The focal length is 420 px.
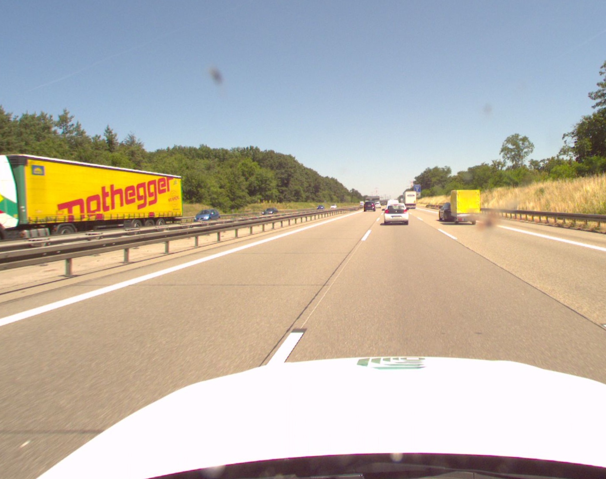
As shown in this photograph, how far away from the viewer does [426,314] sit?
5596 mm

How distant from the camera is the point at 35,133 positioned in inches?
2553

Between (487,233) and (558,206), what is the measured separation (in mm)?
12858

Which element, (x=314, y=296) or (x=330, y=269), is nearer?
(x=314, y=296)

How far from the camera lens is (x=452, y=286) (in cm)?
716

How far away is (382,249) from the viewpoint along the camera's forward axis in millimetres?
13604

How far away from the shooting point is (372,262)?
35.2ft

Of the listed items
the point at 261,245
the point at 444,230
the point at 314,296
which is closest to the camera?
the point at 314,296

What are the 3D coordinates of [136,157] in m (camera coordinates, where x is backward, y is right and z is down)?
(-80.90, -28.32, -14.66)

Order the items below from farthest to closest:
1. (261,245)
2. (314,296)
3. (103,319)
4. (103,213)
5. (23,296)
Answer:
1. (103,213)
2. (261,245)
3. (23,296)
4. (314,296)
5. (103,319)

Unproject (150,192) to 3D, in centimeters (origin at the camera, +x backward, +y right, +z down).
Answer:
(-2935, -939, -310)

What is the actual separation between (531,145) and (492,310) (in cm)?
7402

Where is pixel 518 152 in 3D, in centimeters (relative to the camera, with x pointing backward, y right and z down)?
(-6752, 3843, -1499)

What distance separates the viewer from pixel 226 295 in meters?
7.65

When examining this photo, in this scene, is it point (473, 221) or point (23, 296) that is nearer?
point (23, 296)

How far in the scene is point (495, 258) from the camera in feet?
33.9

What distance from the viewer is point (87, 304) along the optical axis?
24.1ft

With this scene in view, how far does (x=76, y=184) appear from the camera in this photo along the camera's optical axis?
75.6 feet

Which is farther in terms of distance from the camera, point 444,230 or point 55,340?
point 444,230

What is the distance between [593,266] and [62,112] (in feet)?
257

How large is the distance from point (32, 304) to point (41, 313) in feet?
2.61

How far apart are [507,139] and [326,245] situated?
218ft

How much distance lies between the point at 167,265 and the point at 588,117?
147 feet
